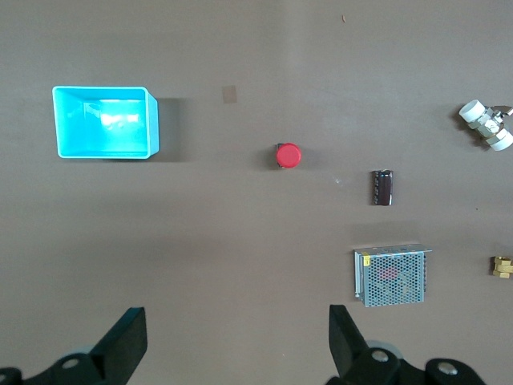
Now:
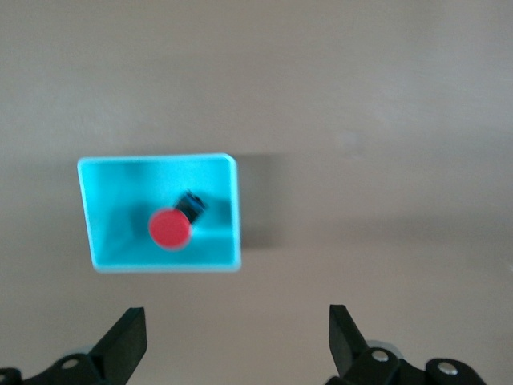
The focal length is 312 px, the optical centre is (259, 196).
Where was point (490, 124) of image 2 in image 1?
[313, 85]
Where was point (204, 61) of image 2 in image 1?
[138, 38]
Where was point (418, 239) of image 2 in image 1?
[274, 158]
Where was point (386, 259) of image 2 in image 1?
[255, 171]
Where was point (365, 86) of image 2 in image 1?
[237, 58]
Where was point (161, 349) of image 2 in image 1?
[103, 235]
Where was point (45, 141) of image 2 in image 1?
[31, 83]
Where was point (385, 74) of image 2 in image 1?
[249, 51]
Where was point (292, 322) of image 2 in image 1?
[194, 215]
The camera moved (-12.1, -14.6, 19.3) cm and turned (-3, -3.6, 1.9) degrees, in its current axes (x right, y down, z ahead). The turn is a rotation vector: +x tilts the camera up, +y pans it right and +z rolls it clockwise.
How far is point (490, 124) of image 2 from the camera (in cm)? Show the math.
Same point in image 1: (313, 85)
Lens distortion: small
Corrected for the turn = (313, 85) rotated by (3, 3.6, -1.9) degrees = (331, 63)
Parallax in x = 331 - 490 = -159 px
Pixels from centre = 331 - 259 = 72 px
Depth = (focal length * move right - pixels from centre * move ahead) / parallax = (312 * (-12.1) - 72 * 19.3) / (-159) = (-3775.2 - 1389.6) / (-159) = -5164.8 / (-159) = 32.5 cm
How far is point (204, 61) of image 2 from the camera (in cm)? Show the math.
Same point in image 1: (138, 38)
Lens distortion: small
Corrected for the turn = (138, 38) rotated by (3, 3.6, -1.9) degrees = (152, 25)
Parallax in x = 152 - 204 = -52 px
Pixels from centre = 152 - 259 = -107 px
Depth = (focal length * move right - pixels from centre * move ahead) / parallax = (312 * (-12.1) - (-107) * 19.3) / (-52) = (-3775.2 - (-2065.1)) / (-52) = -1710.1 / (-52) = 32.9 cm
